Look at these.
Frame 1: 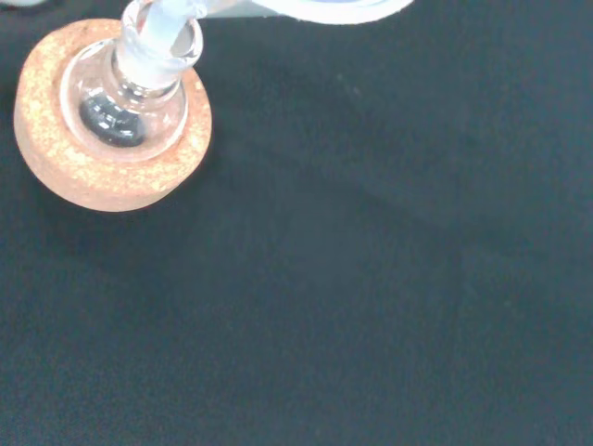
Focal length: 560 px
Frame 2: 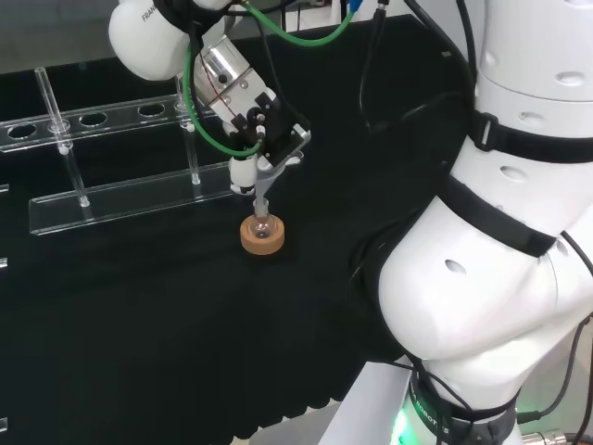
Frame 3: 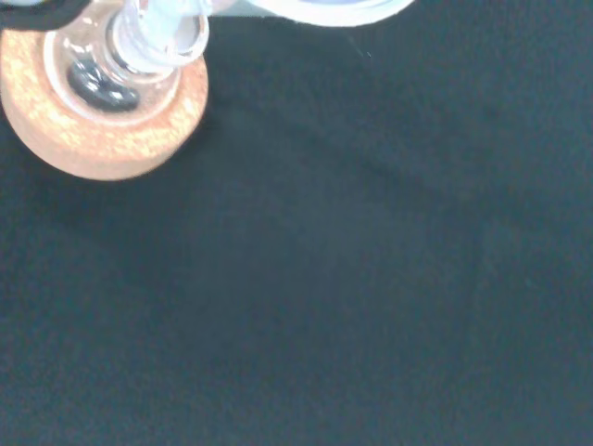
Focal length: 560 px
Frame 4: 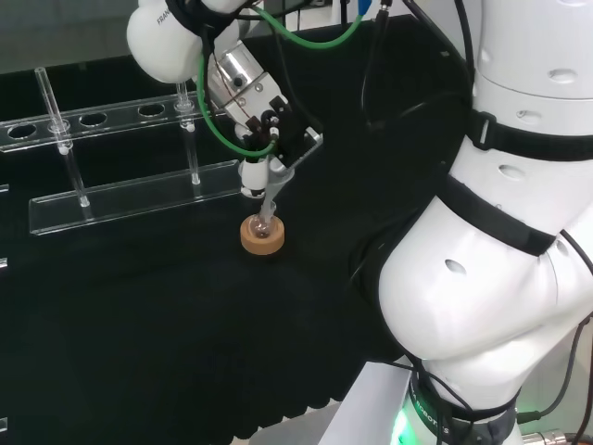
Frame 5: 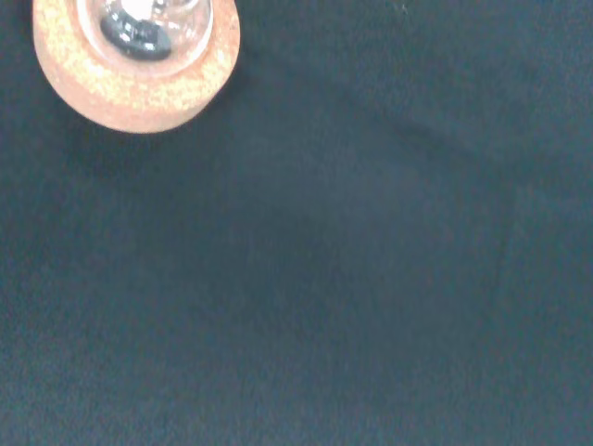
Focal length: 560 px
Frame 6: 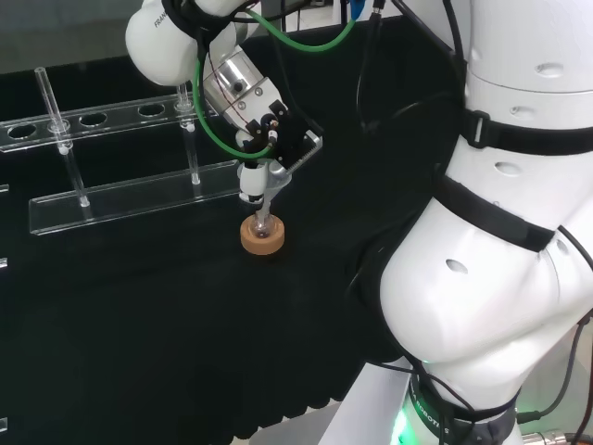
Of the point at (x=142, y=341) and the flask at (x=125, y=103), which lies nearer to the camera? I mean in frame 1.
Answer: the flask at (x=125, y=103)
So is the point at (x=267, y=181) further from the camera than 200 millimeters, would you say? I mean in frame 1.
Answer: yep
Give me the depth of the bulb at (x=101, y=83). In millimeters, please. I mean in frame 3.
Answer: 212 millimeters
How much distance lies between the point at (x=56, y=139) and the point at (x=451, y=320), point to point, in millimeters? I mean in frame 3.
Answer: 220 millimeters
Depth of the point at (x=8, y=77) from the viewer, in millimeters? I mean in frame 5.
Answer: 227 millimeters
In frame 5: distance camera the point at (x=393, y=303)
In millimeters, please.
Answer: 290 millimeters
